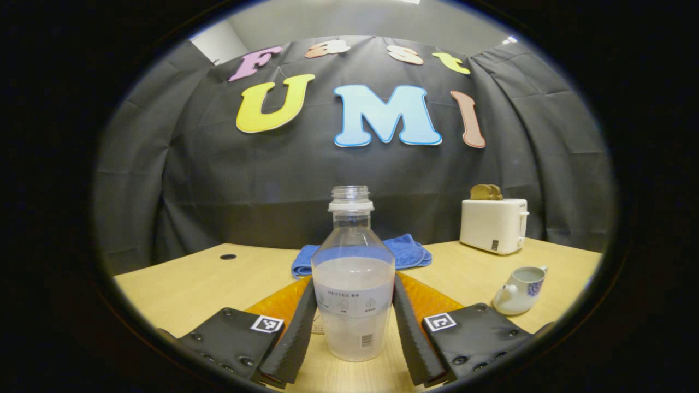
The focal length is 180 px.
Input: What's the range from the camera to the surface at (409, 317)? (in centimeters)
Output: About 7.2 cm.
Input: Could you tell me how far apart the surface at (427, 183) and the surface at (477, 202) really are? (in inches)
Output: Just about 7.4 in.
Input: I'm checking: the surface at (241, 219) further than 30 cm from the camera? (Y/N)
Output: Y.
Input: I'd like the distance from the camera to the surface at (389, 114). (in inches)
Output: 21.3 in from the camera.
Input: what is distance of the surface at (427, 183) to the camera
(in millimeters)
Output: 547 mm or so.
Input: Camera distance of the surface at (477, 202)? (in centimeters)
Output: Depth: 44.1 cm.
